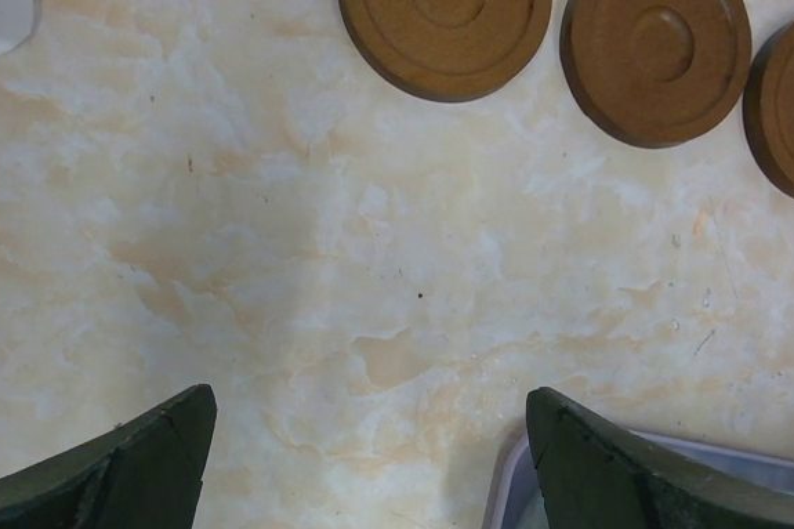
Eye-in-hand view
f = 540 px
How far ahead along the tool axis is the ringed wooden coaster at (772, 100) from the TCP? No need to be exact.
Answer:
8 inches.
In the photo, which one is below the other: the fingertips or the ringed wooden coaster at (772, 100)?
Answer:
The fingertips.
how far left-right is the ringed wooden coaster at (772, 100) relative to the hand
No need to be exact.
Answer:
Right by 9 inches.
